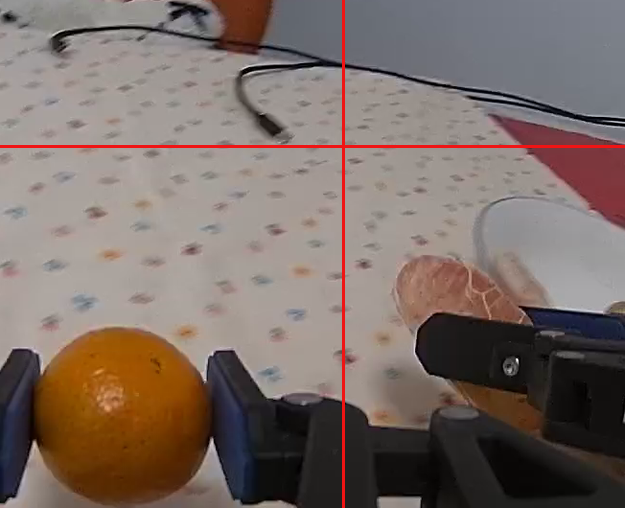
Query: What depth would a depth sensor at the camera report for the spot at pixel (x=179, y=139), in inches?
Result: 15.4
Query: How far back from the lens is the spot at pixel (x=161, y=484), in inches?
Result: 4.9
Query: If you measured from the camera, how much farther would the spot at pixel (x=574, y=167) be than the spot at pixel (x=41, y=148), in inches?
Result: 12.5
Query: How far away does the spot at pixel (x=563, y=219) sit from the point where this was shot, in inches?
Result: 15.8
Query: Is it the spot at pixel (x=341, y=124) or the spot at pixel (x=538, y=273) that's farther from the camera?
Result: spot at pixel (x=341, y=124)
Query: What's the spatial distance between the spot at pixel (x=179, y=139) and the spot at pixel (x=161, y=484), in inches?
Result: 11.4
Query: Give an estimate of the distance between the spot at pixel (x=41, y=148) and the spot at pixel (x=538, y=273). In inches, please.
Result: 10.6
